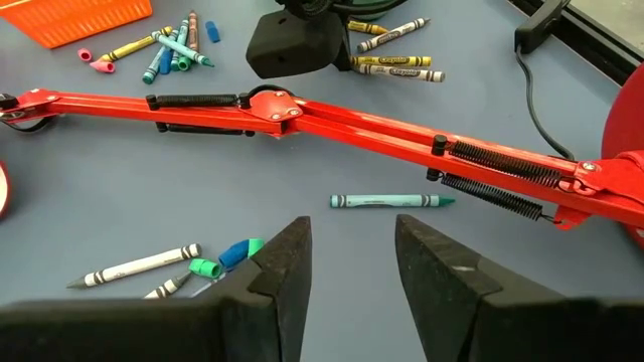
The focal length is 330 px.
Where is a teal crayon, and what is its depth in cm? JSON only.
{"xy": [343, 201], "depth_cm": 24.1}
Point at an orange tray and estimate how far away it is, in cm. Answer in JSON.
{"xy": [56, 21], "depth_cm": 35.2}
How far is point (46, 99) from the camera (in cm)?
28.7
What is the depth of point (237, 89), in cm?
31.6
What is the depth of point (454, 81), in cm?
30.4
